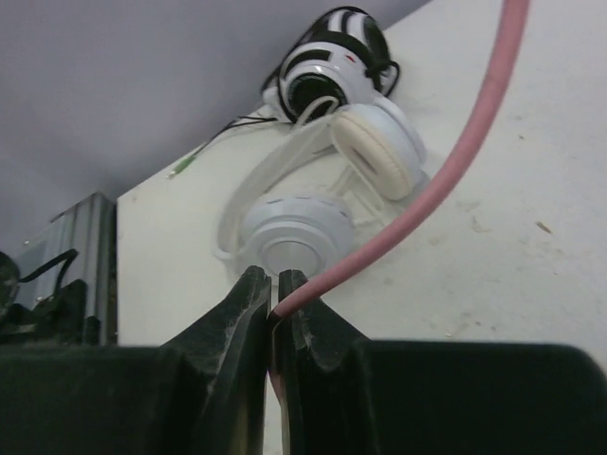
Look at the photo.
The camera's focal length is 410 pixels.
Query: If the ear cup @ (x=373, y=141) and the white headset @ (x=281, y=231) traded places, would the ear cup end up to the left or right of the white headset @ (x=281, y=231)?
Result: Left
Query: Plotting raw top-origin pixel (x, y) centers on a standard y-up chart, which point sits nearer the chart's bottom, the white headset @ (x=281, y=231) or the ear cup?
Result: The ear cup
Query: If the arm carries something sideways from the white headset @ (x=281, y=231) to the ear cup, which direction does it move across the picture, left or right?
Result: Right
